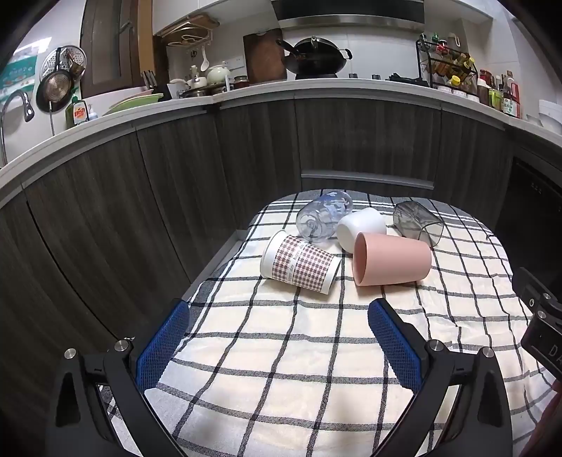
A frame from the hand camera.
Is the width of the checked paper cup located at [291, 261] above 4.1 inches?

No.

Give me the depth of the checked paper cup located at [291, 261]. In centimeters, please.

26.9 centimeters.

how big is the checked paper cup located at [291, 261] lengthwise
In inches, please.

3.7 inches.

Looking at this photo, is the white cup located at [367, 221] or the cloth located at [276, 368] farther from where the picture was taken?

The white cup.

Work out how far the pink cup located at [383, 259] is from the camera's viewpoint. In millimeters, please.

246 millimeters.

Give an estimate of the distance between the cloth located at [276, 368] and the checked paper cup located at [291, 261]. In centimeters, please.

13.2 centimeters.

